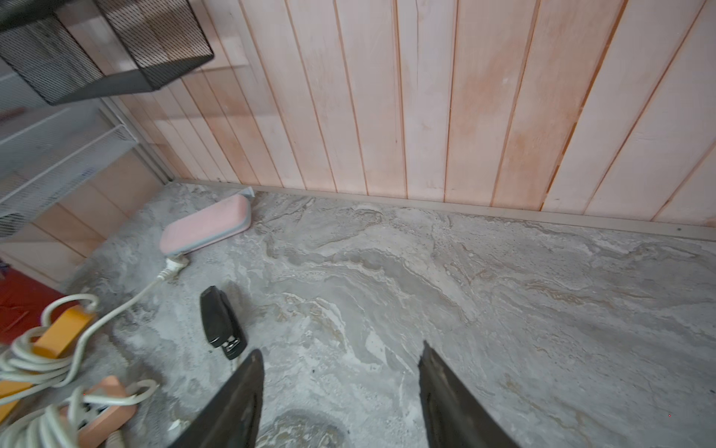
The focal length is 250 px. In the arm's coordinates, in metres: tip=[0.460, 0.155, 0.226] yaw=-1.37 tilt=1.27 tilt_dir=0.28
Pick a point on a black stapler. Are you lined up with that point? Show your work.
Black stapler: at (225, 335)
Going straight down, the gripper lands at: (399, 443)
Offset right in the picture ≈ -0.198 m
Offset up in the picture ≈ 0.096 m
Picture right, in the arm's axes = (cos(yaw), sin(yaw)) = (cos(-1.37), sin(-1.37)) = (0.199, -0.980)
Picture up, in the arm's axes = (-sin(yaw), cos(yaw)) = (0.980, 0.199)
Move = offset right × picture right + offset up × picture up = -0.198 × (0.199, -0.980) + 0.096 × (0.980, 0.199) = (0.055, 0.213) m
Goal = tip + move = (0.460, 0.155) + (0.055, 0.213) = (0.515, 0.368) m
Distance to move = √(0.055² + 0.213²) = 0.220 m
Lined up (within 0.02 m)? 0.220 ≥ 0.02, so no
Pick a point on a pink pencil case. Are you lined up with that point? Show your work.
Pink pencil case: at (222, 220)
Going straight down, the gripper lands at: (399, 443)
Offset right in the picture ≈ -0.281 m
Offset up in the picture ≈ 0.302 m
Picture right, in the arm's axes = (cos(yaw), sin(yaw)) = (cos(-1.37), sin(-1.37)) = (0.199, -0.980)
Picture up, in the arm's axes = (-sin(yaw), cos(yaw)) = (0.980, 0.199)
Move = offset right × picture right + offset up × picture up = -0.281 × (0.199, -0.980) + 0.302 × (0.980, 0.199) = (0.240, 0.335) m
Goal = tip + move = (0.460, 0.155) + (0.240, 0.335) = (0.700, 0.490) m
Distance to move = √(0.240² + 0.335²) = 0.412 m
Lined up (within 0.02 m)? 0.412 ≥ 0.02, so no
